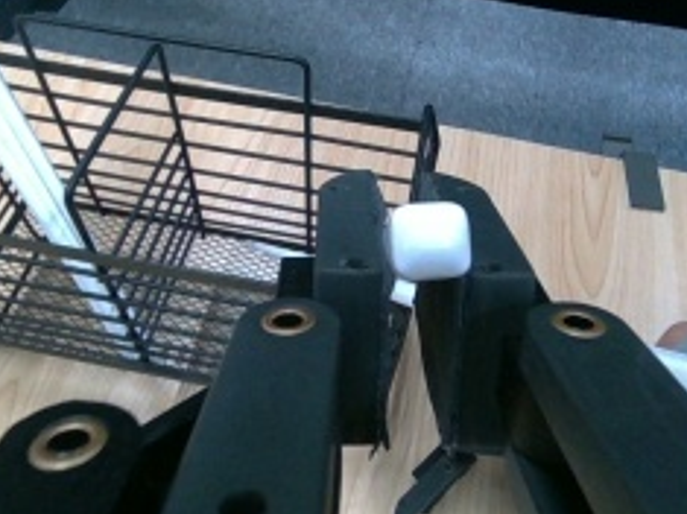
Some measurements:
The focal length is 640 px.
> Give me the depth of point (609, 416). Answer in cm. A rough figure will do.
6cm
